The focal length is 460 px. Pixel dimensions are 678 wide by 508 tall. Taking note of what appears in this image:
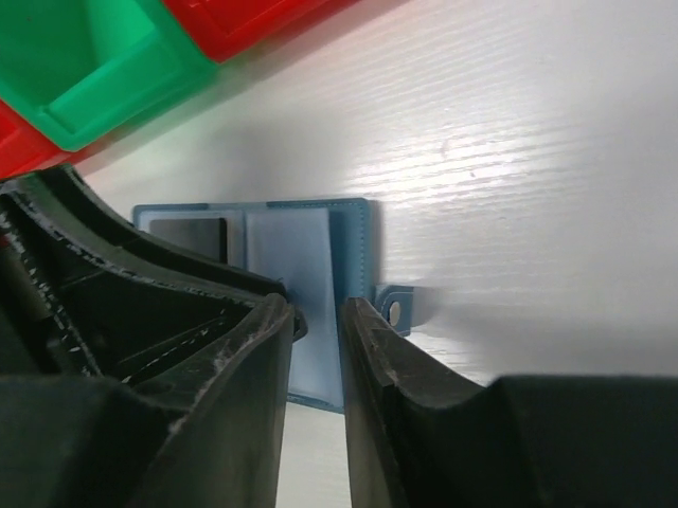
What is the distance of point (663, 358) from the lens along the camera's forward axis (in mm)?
171

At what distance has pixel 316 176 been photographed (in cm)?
23.0

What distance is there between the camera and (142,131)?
28.3 cm

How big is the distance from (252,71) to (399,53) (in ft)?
0.27

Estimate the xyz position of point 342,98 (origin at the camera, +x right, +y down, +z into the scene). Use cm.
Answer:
(0.2, -7.6, 22.2)

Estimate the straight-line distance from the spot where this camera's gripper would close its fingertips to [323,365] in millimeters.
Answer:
84

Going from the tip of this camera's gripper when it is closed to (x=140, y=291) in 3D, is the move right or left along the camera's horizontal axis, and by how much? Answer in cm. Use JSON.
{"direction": "left", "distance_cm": 6.4}

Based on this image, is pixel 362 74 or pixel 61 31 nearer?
pixel 362 74

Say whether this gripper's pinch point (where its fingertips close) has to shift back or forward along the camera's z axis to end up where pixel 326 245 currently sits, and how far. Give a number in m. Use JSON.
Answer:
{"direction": "forward", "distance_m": 0.072}

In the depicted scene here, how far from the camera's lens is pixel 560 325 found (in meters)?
0.18

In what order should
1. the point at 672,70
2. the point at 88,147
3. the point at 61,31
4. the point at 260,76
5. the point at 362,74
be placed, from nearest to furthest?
the point at 672,70 < the point at 362,74 < the point at 260,76 < the point at 61,31 < the point at 88,147

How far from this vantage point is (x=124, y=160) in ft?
0.96

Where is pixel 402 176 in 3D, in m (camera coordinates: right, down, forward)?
(0.029, -0.036, 0.211)

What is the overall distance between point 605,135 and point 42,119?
28.2 centimetres

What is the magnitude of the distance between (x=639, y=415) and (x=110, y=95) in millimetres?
270

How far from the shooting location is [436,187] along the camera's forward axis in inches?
8.04

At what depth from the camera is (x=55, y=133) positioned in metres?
0.26

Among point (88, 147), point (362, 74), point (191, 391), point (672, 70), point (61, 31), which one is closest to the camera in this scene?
point (191, 391)

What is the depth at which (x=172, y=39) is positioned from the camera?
0.21 metres

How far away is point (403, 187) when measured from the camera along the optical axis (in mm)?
211

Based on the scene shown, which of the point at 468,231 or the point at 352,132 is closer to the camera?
the point at 468,231

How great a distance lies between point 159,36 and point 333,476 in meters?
0.23

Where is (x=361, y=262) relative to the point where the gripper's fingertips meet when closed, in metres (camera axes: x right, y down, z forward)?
(0.019, -0.013, 0.069)

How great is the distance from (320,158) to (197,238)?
86mm

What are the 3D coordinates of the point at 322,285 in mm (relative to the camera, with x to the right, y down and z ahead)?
(-8, 15, 223)

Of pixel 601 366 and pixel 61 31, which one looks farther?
pixel 61 31
